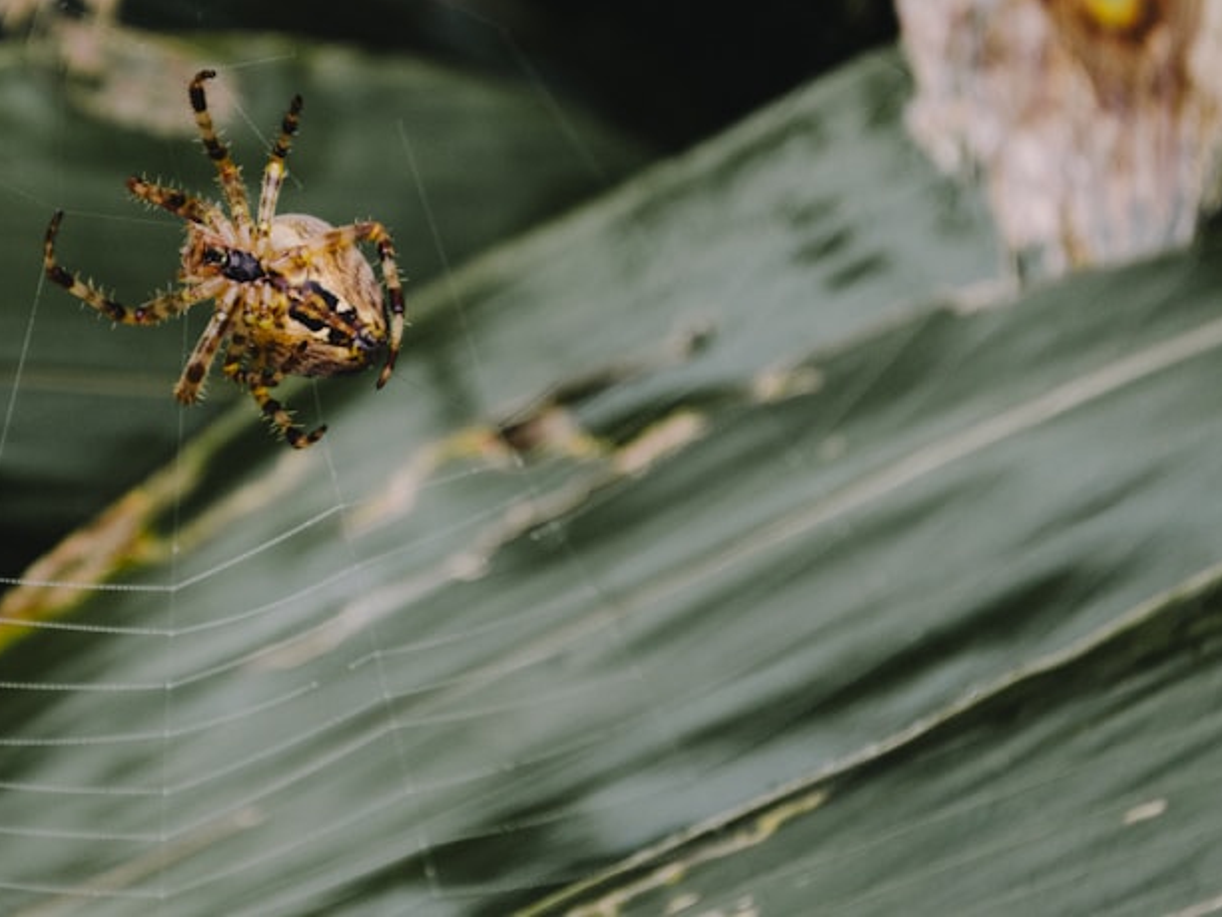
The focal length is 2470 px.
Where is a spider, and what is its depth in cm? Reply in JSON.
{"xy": [262, 282], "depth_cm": 17.5}
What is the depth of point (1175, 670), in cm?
15.8
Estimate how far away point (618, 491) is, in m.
0.16
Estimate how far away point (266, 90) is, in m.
0.17
